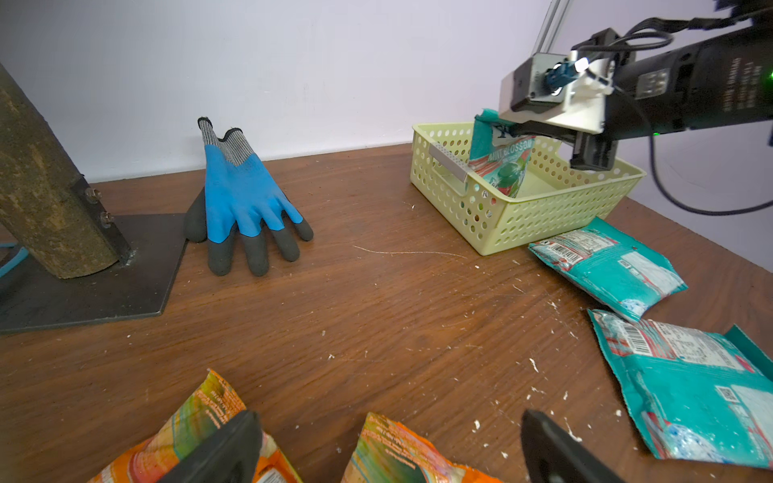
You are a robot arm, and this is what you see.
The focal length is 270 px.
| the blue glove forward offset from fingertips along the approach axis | 254 mm. |
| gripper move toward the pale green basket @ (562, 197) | Right 212 mm, up 6 mm and forward 264 mm. |
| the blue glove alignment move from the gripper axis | Left 170 mm and up 5 mm. |
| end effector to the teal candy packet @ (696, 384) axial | 104 mm. |
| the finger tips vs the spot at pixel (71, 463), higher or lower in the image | Higher. |
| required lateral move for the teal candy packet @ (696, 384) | Right. |
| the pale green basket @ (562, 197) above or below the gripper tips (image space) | Above. |
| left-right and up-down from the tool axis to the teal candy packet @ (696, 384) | Right 272 mm and down 107 mm. |
